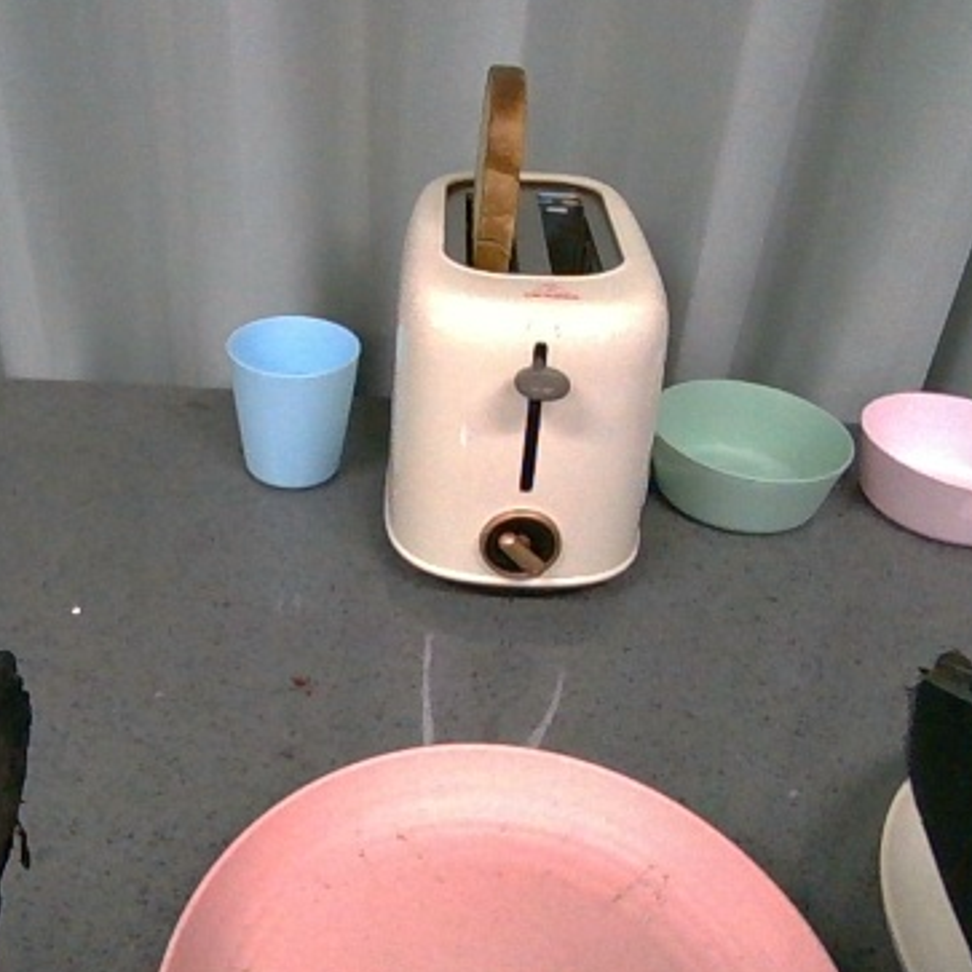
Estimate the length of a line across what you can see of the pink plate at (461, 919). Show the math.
True span ≈ 21.7 cm
Edge pixels: (180, 919), (801, 919)
Span in the image = 801 - 180 = 621 px
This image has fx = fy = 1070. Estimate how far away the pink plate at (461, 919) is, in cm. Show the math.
Distance from the camera = focal length × true span / span in the image = 1070 × 21.7 / 621 = 37.4 cm
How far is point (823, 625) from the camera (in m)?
0.55
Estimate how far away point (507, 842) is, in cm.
42.8
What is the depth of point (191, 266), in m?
0.72
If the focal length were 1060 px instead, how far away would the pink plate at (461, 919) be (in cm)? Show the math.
Distance from the camera = focal length × true span / span in the image = 1060 × 21.7 / 621 = 37.0 cm
